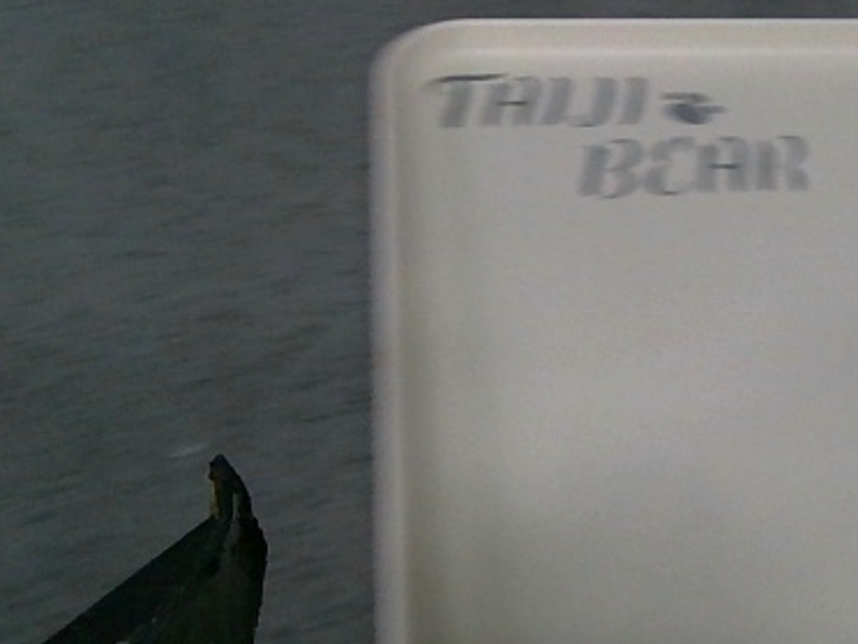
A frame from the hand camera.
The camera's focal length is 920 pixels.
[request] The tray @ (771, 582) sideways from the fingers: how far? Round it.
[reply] I'd say 4 centimeters right.
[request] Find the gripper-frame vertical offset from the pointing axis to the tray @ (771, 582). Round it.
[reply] You'd move 9 centimeters down.
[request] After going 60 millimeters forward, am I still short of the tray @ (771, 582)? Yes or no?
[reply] yes
